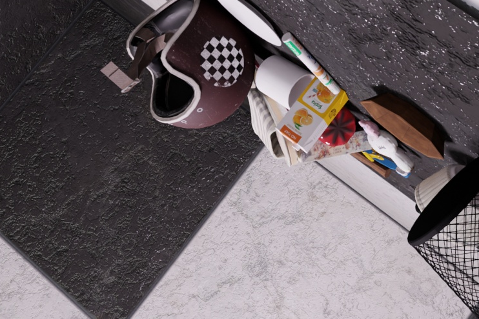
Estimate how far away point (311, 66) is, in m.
0.899
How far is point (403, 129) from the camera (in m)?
0.786
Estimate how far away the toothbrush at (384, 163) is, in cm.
129.9
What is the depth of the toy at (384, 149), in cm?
103.3
